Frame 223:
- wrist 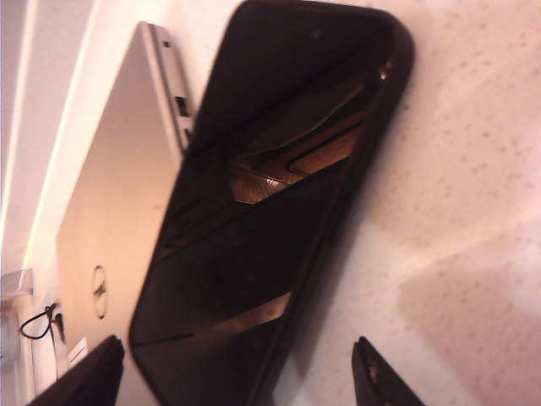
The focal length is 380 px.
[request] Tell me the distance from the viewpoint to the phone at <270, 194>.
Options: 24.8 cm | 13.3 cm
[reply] 13.3 cm
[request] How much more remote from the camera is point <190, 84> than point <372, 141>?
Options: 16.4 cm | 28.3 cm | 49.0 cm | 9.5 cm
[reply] 9.5 cm
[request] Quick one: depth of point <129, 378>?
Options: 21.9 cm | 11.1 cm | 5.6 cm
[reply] 21.9 cm
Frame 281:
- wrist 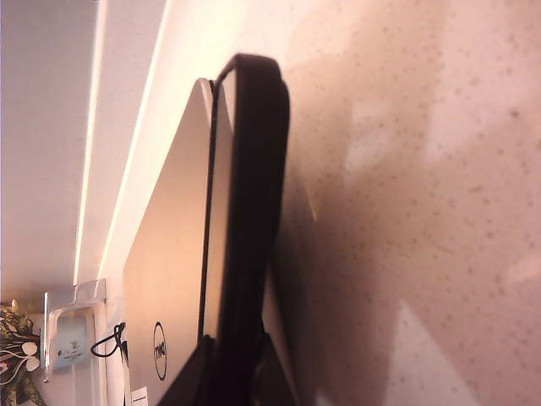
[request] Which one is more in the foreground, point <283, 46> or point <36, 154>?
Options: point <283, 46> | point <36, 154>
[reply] point <283, 46>
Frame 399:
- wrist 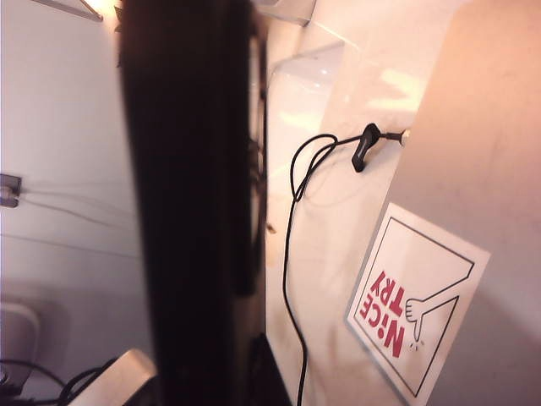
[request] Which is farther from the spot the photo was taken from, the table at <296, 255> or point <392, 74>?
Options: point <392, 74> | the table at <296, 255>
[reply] the table at <296, 255>
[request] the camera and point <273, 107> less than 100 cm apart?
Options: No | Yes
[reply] Yes
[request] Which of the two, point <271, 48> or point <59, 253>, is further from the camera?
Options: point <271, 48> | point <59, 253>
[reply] point <59, 253>
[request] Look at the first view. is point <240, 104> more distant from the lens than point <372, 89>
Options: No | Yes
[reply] Yes
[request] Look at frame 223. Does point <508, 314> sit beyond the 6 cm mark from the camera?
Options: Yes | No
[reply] Yes
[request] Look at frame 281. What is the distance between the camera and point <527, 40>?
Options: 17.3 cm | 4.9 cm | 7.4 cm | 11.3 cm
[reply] 7.4 cm
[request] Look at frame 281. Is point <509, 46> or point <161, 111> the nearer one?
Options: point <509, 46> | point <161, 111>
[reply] point <509, 46>
